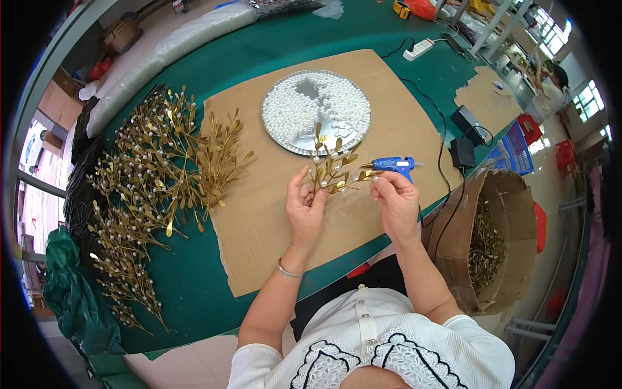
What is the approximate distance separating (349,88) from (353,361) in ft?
1.843

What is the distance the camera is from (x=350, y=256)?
1.294 ft

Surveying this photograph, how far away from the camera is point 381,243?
41.0 centimetres

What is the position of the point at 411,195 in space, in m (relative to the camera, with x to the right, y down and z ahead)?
(0.151, 0.007, 0.281)

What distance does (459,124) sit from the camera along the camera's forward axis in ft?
1.581

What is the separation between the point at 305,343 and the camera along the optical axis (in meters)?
0.228

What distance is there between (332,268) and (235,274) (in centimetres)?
20.6

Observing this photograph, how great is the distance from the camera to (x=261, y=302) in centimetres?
31.2

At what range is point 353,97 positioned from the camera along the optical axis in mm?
459

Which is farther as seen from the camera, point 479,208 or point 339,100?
point 479,208

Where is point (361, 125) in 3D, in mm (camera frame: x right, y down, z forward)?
(115, -154, 443)

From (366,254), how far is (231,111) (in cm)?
48.4

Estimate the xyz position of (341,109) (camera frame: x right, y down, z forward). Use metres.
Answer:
(0.069, -0.198, 0.449)

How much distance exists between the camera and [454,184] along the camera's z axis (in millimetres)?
426

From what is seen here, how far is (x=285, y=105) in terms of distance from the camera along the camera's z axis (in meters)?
0.448

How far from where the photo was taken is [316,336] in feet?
0.808

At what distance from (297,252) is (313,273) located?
0.080 m

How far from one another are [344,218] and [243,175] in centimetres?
23.4

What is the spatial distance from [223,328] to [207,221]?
0.824 ft
